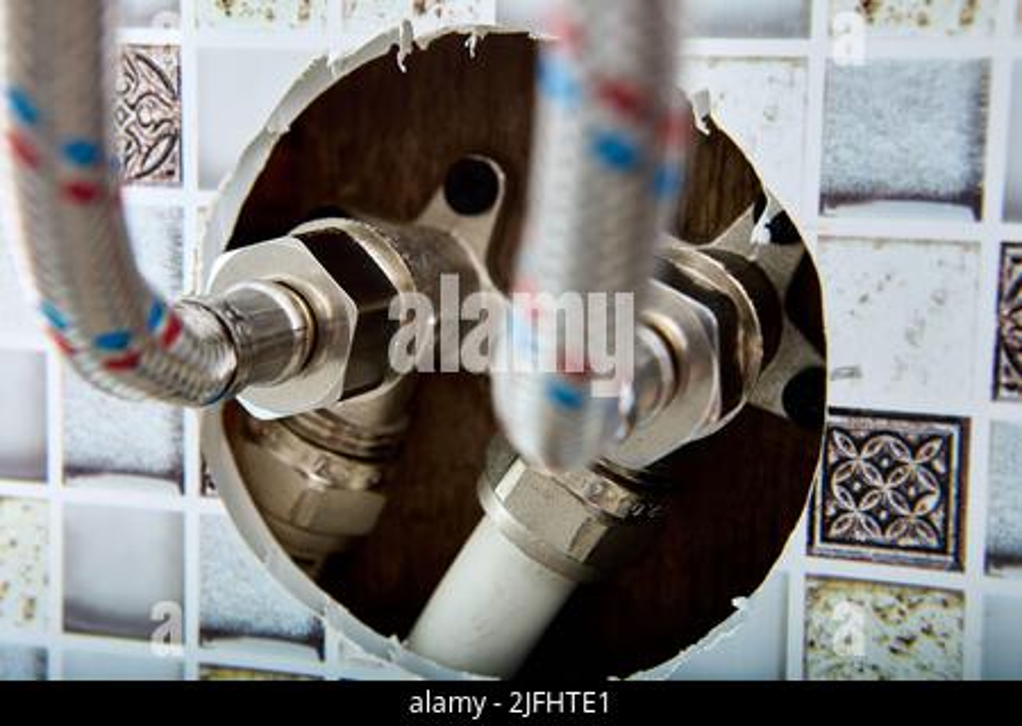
true width of the white plastic pipe at column 489, row 606 (mm) = 21
the chrome pipe fitting at column 568, row 516 or the circular hole in wall at column 453, row 411 farther away = circular hole in wall
the circular hole in wall at column 453, row 411 real width (mm) = 104
the metal compression nut at column 332, row 307_width (mm) = 25
